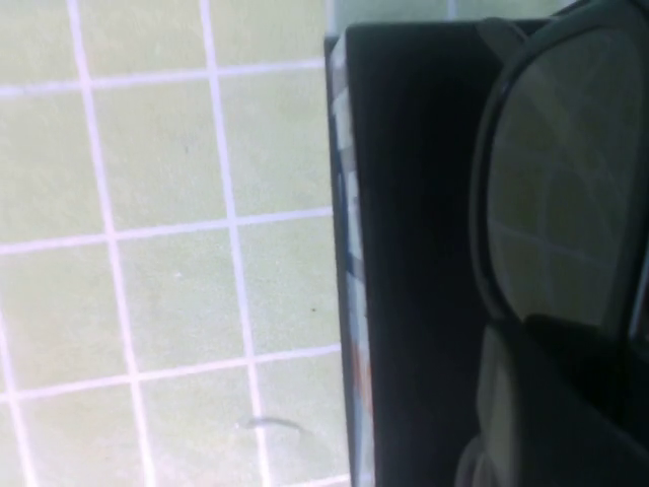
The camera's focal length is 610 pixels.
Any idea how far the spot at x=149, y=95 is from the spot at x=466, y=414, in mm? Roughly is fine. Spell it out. One hundred forty-nine millimetres
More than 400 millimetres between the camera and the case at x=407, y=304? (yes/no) No
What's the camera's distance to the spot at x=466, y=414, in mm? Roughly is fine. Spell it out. Two hundred twelve millimetres
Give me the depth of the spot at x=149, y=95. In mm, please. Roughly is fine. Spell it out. One hundred ninety-six millimetres
